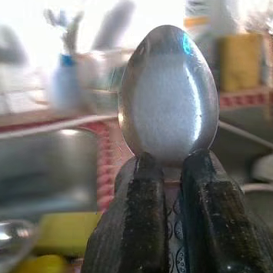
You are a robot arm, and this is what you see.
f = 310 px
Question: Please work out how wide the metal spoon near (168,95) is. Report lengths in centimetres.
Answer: 3.5

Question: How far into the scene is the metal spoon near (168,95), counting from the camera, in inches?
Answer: 4.2

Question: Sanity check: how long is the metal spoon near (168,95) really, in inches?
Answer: 2.1

